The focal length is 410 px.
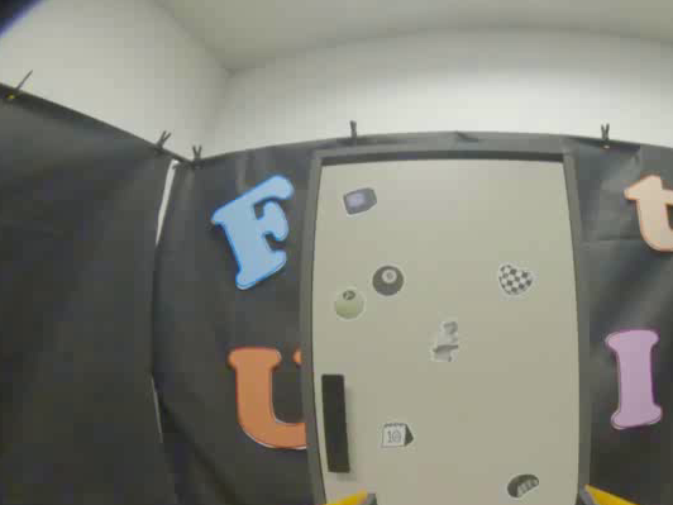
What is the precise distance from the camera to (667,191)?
95.9 cm

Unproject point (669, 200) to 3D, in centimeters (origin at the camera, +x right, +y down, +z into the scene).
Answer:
(94.8, -24.7, 94.5)

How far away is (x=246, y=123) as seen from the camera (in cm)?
207.4

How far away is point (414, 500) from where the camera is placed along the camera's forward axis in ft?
1.479

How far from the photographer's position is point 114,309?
3.771 ft

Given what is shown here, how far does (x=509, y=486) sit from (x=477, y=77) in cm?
188.3

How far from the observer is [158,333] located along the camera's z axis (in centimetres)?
127.3

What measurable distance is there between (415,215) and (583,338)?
0.305 m

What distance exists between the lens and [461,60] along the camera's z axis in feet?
5.912

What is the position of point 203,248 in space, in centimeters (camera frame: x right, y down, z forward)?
(-46.1, -3.6, 138.4)

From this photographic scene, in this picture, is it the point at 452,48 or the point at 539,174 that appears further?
the point at 452,48

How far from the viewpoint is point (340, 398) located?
20.29 inches

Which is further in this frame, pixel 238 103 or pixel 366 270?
pixel 238 103

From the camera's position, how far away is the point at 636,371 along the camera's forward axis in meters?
0.834

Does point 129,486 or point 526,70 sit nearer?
point 129,486

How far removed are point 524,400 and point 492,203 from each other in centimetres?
31.9

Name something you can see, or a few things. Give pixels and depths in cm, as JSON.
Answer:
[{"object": "black vertical handle", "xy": [334, 423], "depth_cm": 50.5}, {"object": "shoe cabinet", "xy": [445, 382], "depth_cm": 49.3}]

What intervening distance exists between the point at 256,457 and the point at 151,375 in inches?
17.90
